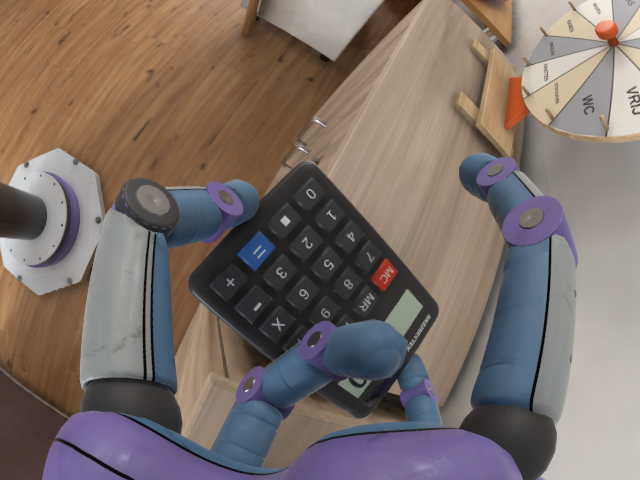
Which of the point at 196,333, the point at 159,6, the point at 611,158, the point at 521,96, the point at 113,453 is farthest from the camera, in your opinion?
the point at 159,6

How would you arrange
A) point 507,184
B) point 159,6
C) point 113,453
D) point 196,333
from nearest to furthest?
point 113,453 < point 507,184 < point 196,333 < point 159,6

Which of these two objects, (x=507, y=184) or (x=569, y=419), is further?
(x=569, y=419)

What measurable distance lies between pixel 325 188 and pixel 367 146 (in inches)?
6.39

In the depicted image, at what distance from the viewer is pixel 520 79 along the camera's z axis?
0.371m

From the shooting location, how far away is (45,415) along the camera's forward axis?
0.604m

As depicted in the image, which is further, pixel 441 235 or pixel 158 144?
pixel 158 144

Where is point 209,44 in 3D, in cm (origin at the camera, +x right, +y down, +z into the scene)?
(-47.4, -83.8, 100.5)

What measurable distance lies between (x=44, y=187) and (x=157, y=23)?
85.1 cm

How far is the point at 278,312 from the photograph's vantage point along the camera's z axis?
0.490 feet

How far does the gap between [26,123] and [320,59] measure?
135.2 cm

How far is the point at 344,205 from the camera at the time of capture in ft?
0.564

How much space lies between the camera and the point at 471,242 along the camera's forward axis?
35.9 centimetres

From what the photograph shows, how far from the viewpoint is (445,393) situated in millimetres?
337

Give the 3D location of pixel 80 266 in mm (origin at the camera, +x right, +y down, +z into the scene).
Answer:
(-826, 91, 776)

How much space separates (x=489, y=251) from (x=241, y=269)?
36.4 cm

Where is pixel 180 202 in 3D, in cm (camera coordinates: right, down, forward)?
(-4.7, -1.3, 9.2)

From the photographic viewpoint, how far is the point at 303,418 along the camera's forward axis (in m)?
0.215

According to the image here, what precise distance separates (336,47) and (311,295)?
1.209m

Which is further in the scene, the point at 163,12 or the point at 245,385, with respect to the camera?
the point at 163,12

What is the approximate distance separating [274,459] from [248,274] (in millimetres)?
181

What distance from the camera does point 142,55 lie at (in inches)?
35.37

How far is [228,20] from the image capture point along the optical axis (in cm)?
103.4
